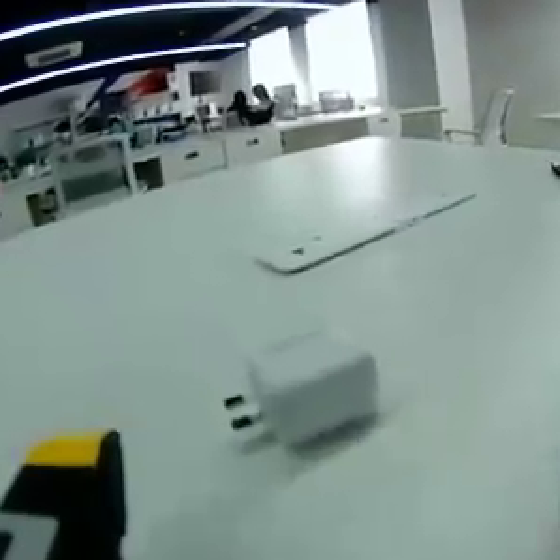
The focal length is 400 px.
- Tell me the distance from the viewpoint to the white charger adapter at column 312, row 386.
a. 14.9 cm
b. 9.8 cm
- a.
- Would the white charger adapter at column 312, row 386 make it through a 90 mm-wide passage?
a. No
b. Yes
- b.
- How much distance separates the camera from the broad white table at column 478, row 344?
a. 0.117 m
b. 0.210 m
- b.
